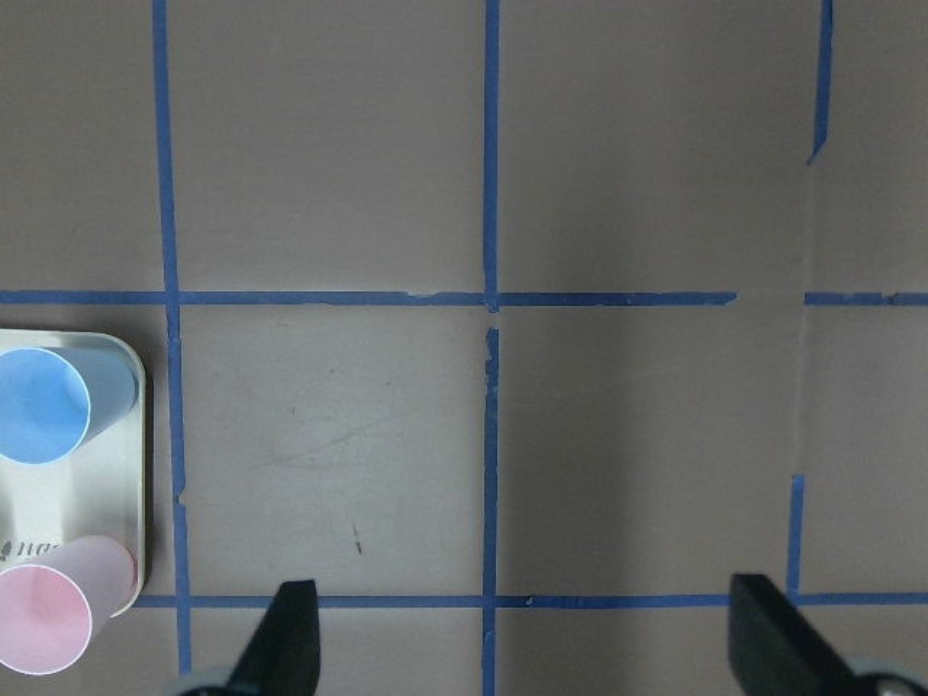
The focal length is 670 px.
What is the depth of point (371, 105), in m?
0.492
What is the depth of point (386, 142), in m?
0.495
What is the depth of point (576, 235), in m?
0.504
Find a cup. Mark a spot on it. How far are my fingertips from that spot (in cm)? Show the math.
Where the fingertips would meet: pixel (520, 591), depth ≈ 16.0 cm
Cup: pixel (63, 395), depth ≈ 50.1 cm
Forward = object depth - fingertip depth = 50.1 - 16.0 = 34.1 cm
Right of the fingertips ≈ -31.5 cm
Down from the fingertips ≈ -2.4 cm
Distance = sqrt(forward^2 + right^2 + down^2) = sqrt(34.1^2 + (-31.5)^2 + (-2.4)^2) = 46.5 cm
